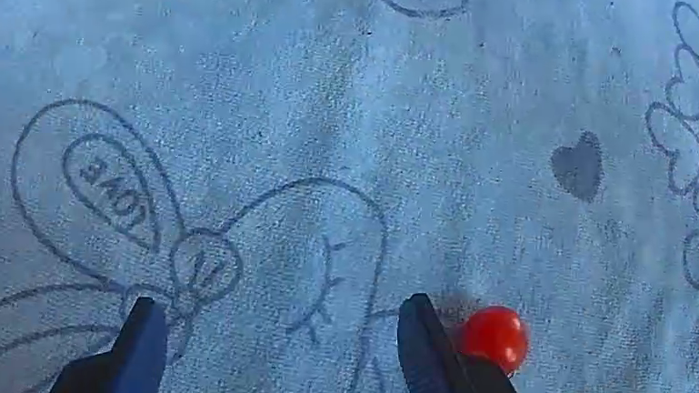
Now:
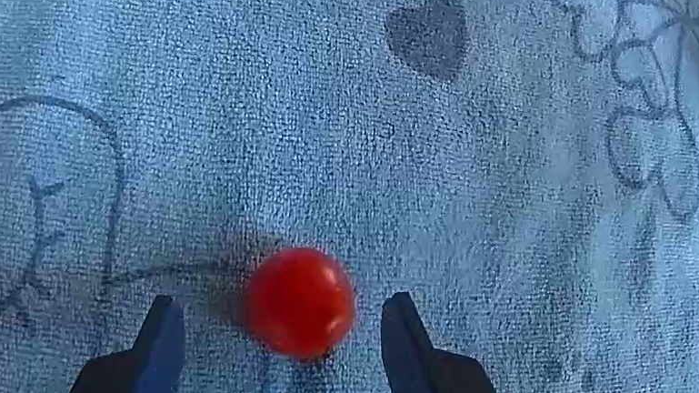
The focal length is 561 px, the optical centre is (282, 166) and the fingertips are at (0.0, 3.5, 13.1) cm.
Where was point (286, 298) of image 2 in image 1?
[489, 339]
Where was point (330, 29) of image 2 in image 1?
[519, 158]
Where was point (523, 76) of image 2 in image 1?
[634, 202]
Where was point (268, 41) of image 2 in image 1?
[481, 161]
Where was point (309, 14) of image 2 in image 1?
[506, 145]
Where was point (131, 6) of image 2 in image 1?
[393, 123]
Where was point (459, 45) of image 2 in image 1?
[596, 176]
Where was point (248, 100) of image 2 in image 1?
[468, 202]
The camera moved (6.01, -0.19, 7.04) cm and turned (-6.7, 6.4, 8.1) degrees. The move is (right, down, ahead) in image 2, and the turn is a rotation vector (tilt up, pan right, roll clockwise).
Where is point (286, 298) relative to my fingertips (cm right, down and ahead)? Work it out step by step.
Same point in image 1: (489, 339)
Lens distortion: too large to triangulate
Depth ~ 13.0 cm
Right of the camera = (x - centre x) * depth / focal length = (286 - 282) * 13.0 / 561 = 0.1 cm
Down from the camera = (y - centre y) * depth / focal length = (298 - 166) * 13.0 / 561 = 3.1 cm
From the fingertips = (right, down, depth) - fingertips = (0.1, 3.1, 13.0) - (0.0, 3.5, 13.1) = (0.1, -0.4, -0.1) cm
Between the fingers? yes
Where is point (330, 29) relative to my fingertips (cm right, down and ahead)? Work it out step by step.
Same point in image 1: (519, 158)
Lens distortion: too large to triangulate
Depth ~ 16.8 cm
Right of the camera = (x - centre x) * depth / focal length = (330 - 282) * 16.8 / 561 = 1.4 cm
Down from the camera = (y - centre y) * depth / focal length = (29 - 166) * 16.8 / 561 = -4.1 cm
From the fingertips = (right, down, depth) - fingertips = (1.4, -4.1, 16.8) - (0.0, 3.5, 13.1) = (1.4, -7.6, 3.7) cm
Between the fingers? no
